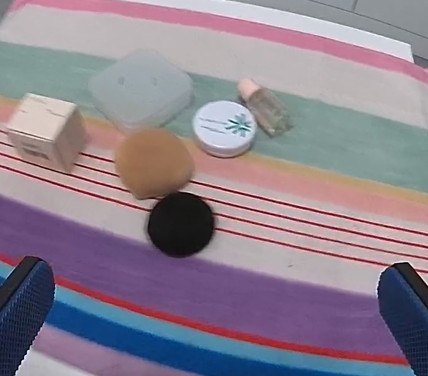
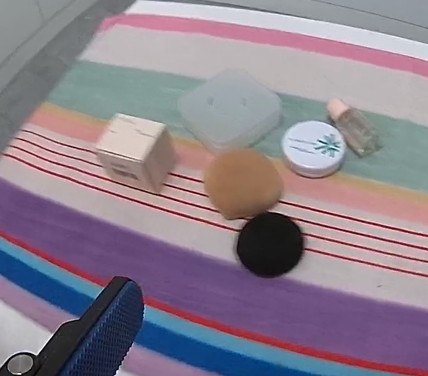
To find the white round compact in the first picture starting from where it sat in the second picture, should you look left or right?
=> Left
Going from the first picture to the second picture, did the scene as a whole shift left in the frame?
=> No
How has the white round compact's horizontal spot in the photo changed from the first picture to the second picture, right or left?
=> Right
